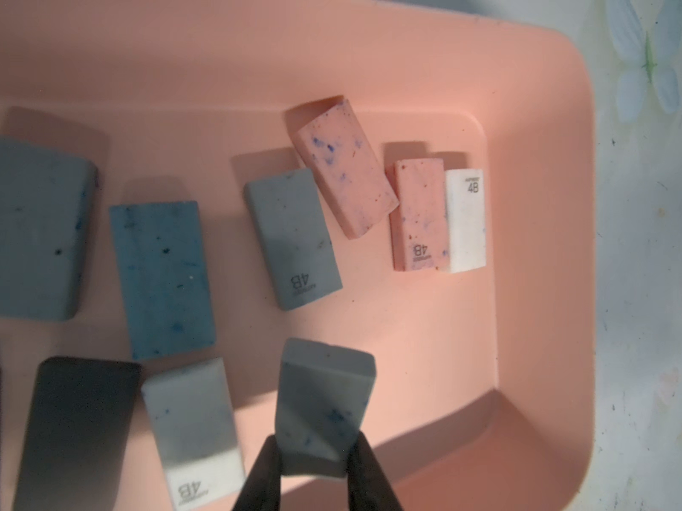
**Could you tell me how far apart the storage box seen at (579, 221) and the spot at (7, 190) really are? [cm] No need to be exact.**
20 centimetres.

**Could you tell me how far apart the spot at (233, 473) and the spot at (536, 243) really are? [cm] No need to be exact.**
16 centimetres.

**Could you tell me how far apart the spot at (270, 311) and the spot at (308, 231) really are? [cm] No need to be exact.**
3 centimetres.

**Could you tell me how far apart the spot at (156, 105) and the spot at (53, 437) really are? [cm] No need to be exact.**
10 centimetres.

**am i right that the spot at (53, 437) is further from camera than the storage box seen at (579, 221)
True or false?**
False.

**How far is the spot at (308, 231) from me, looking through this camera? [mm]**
107 millimetres.

